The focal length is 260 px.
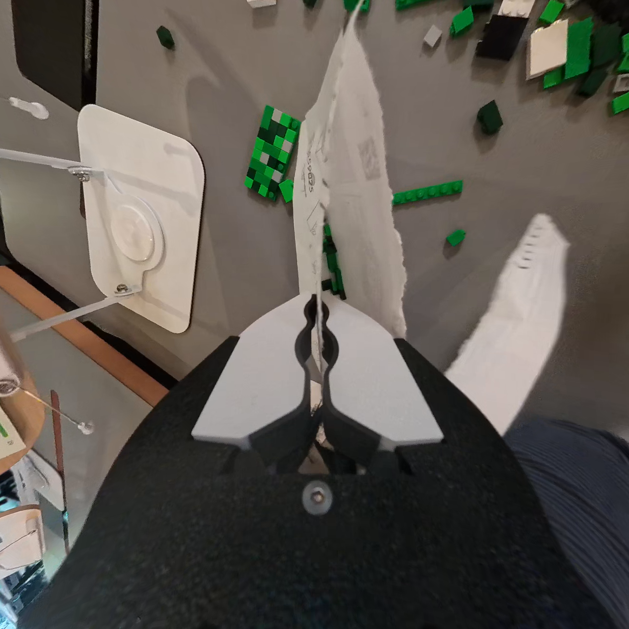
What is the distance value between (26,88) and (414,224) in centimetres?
45.0

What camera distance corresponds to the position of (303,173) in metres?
0.143

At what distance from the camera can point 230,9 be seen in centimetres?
20.2

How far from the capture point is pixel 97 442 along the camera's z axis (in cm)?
46.3

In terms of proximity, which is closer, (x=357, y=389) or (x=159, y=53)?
(x=357, y=389)

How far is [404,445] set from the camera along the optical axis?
63 mm

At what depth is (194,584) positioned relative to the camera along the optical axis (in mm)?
40

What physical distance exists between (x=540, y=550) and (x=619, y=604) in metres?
0.175

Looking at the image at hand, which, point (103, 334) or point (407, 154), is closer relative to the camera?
point (407, 154)

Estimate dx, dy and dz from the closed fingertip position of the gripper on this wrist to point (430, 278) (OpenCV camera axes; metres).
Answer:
(0.096, -0.021, 0.077)

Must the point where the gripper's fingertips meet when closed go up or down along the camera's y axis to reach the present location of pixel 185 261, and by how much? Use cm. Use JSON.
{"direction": "up", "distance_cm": 5.2}

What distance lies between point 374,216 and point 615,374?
0.244 m

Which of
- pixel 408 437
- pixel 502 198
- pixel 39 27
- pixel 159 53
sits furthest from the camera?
pixel 39 27

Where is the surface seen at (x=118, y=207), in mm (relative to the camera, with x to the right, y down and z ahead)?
(-220, -120, 296)

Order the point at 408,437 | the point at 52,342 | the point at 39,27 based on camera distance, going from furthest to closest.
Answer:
the point at 52,342 → the point at 39,27 → the point at 408,437

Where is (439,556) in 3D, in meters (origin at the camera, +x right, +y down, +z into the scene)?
(0.020, 0.039, 0.043)

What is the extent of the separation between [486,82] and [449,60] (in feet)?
0.091

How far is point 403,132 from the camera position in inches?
7.56

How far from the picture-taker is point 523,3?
0.486 ft

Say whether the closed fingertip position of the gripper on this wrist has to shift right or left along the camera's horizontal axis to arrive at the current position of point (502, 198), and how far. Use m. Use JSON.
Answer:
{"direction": "right", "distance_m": 0.131}

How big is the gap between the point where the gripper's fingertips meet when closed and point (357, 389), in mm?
75

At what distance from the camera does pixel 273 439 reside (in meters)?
0.067

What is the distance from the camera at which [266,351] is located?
3.52 inches

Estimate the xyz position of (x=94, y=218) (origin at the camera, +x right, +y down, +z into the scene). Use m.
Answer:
(-0.273, -0.119, 0.327)

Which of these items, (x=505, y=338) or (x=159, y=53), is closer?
(x=505, y=338)

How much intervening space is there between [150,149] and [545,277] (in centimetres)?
34.4

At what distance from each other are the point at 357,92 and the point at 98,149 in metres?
0.345
